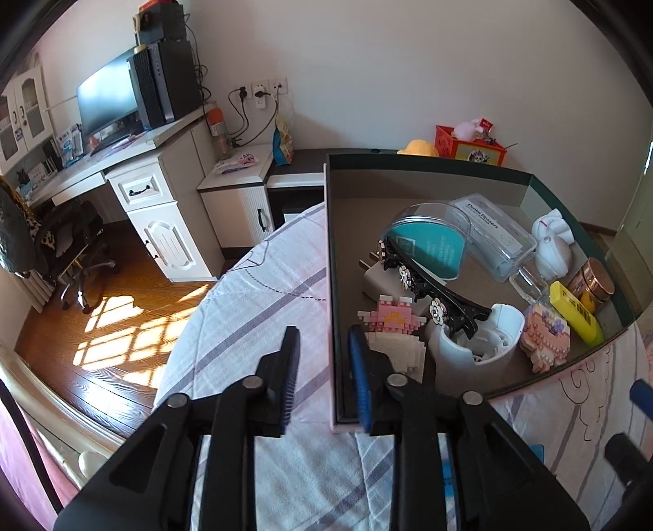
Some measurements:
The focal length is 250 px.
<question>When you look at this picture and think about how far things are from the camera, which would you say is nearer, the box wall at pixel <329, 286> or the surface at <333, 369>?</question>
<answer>surface at <333, 369></answer>
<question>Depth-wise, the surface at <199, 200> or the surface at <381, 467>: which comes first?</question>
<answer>surface at <381, 467></answer>
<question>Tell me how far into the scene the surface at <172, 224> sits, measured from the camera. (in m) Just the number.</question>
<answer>0.872</answer>
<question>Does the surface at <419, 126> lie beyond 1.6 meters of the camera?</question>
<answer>No</answer>
